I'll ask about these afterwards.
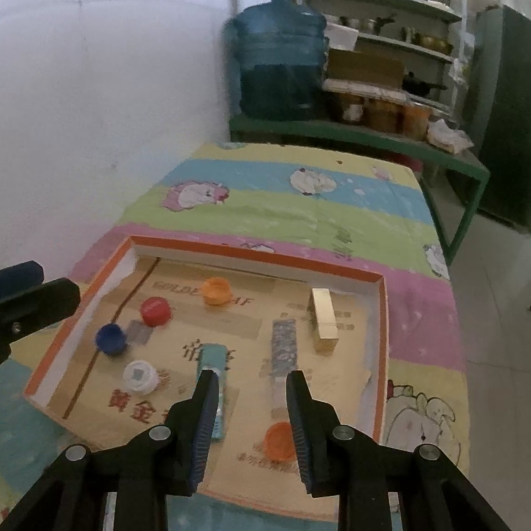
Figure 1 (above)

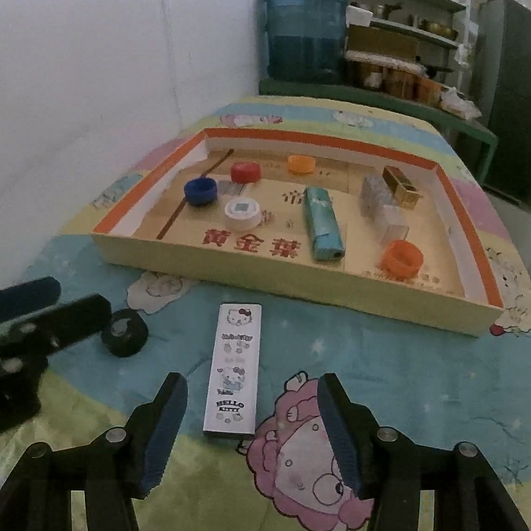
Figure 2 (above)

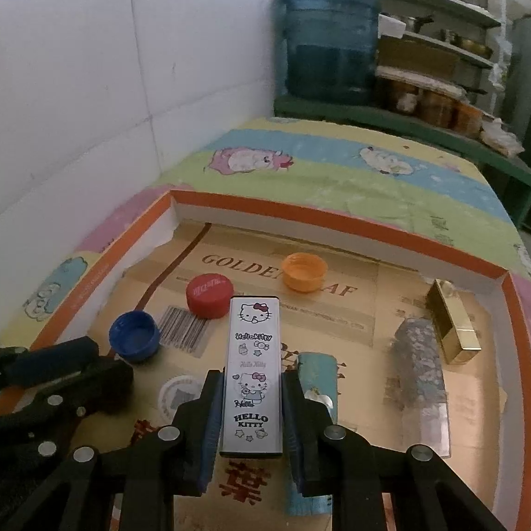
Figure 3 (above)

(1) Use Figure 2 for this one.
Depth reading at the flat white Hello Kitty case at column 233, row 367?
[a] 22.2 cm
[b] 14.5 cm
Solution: b
